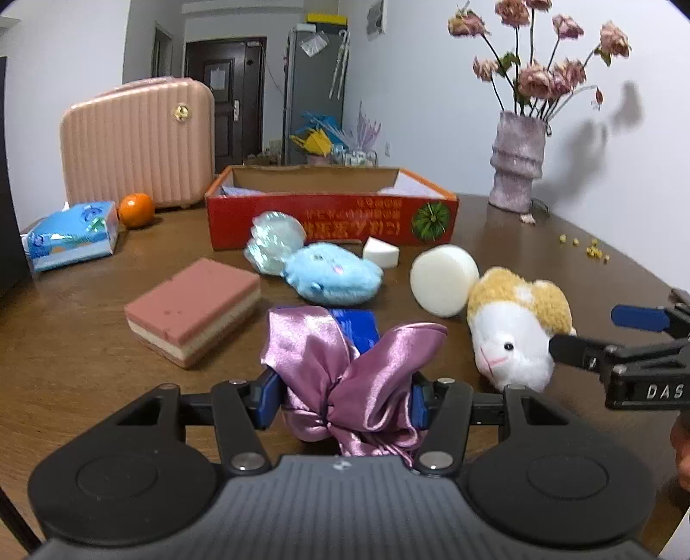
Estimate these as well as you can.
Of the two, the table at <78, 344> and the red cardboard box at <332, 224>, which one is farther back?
the red cardboard box
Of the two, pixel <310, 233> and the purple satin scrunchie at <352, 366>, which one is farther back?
pixel <310, 233>
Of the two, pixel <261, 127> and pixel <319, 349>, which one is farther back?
pixel <261, 127>
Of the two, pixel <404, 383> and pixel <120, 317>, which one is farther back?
pixel <120, 317>
